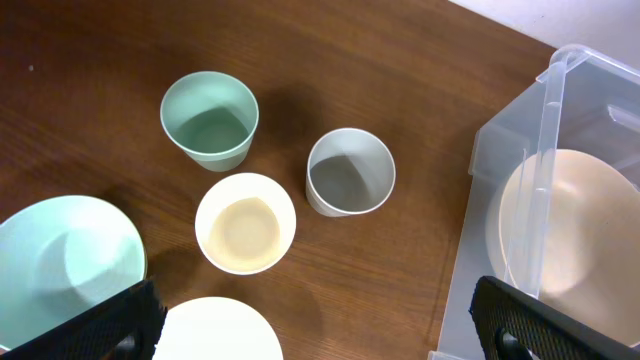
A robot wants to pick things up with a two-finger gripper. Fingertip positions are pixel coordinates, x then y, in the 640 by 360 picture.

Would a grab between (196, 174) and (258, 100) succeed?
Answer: Yes

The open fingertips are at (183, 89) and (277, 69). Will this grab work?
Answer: No

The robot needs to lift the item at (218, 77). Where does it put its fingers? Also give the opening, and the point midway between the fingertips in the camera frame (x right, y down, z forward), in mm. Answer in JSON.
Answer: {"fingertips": [[178, 160], [262, 138]], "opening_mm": 90, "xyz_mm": [-105, -34, 346]}

